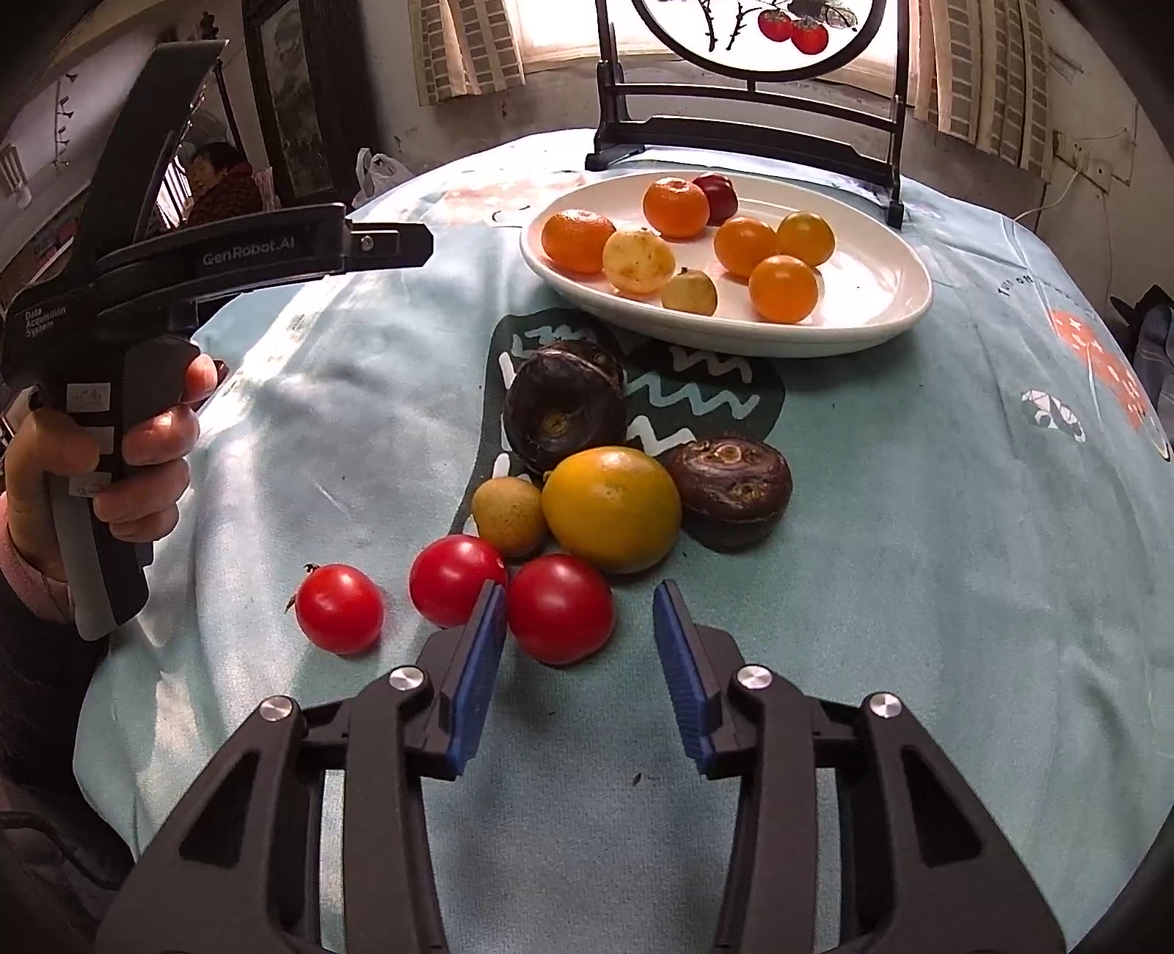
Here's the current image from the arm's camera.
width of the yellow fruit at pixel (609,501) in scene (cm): 4
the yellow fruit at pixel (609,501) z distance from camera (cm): 12
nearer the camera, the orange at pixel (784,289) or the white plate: orange
